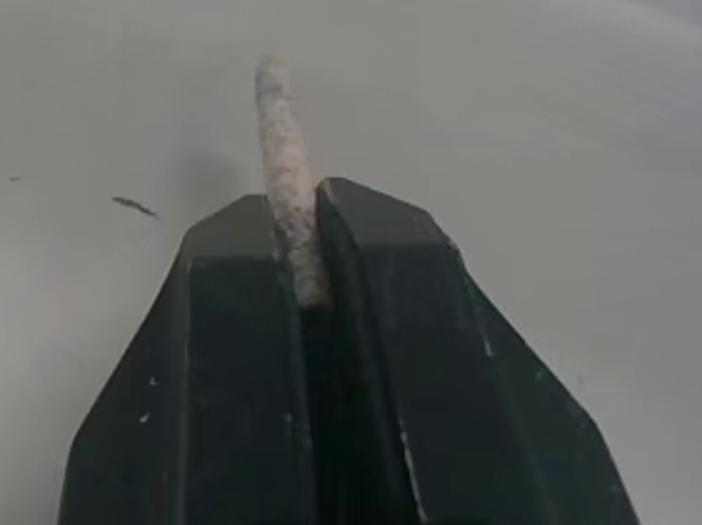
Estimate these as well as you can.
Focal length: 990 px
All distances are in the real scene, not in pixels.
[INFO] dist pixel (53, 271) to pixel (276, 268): 0.053 meters.
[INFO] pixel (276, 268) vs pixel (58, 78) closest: Pixel (276, 268).
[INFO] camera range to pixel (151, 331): 0.072 meters.
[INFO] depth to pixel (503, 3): 0.190 meters.
